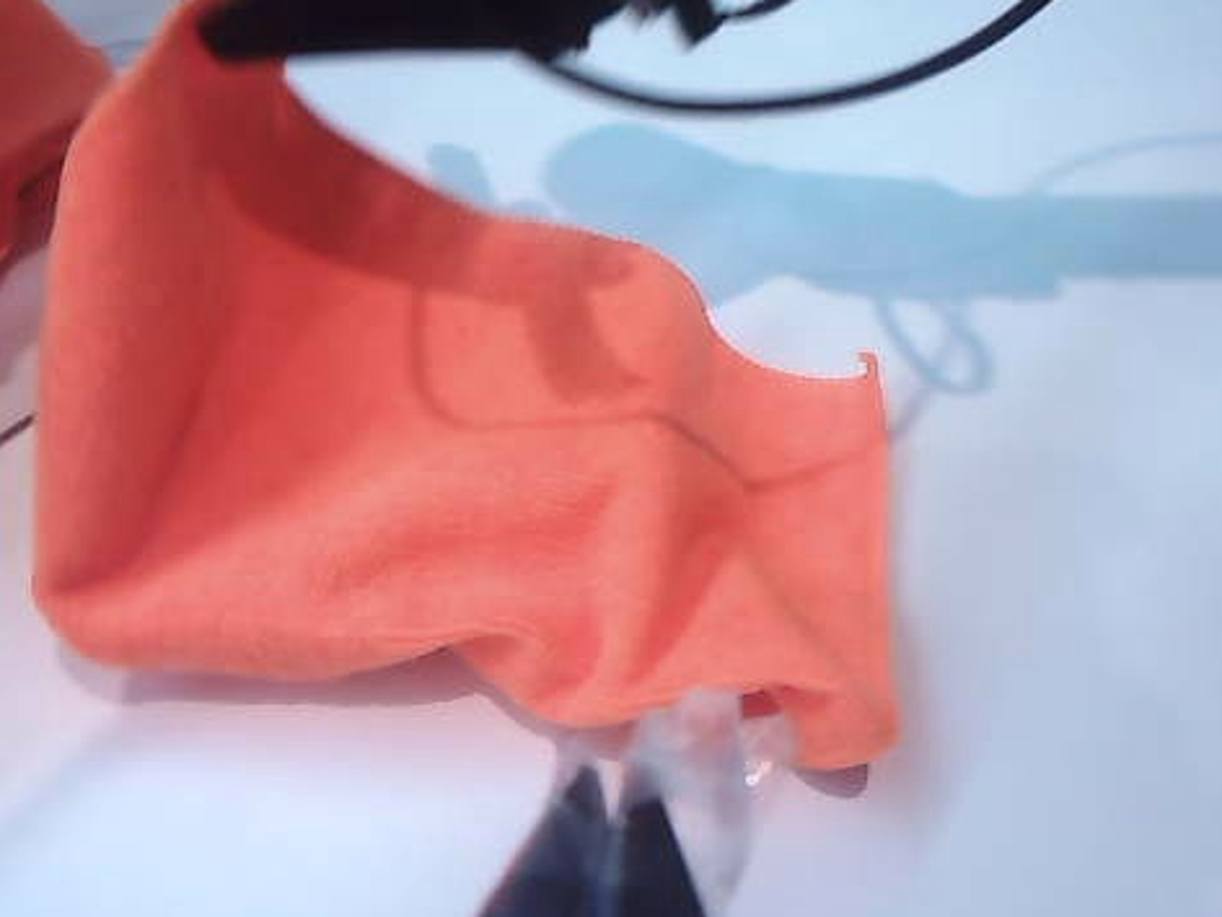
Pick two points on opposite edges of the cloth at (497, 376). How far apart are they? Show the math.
Real size ≈ 23.2 cm
Edges: (48, 310), (883, 433)
Size in pixels = √((883 - 48)² + (433 - 310)²) = 844 px
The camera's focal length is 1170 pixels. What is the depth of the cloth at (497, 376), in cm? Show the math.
Distance = focal length × real size / size in pixels = 1170 × 23.2 / 844 = 32.2 cm
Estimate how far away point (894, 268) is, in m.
0.450
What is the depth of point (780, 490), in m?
0.349
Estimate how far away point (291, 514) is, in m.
0.293
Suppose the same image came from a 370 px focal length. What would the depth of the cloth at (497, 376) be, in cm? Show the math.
Distance = focal length × real size / size in pixels = 370 × 23.2 / 844 = 10.2 cm
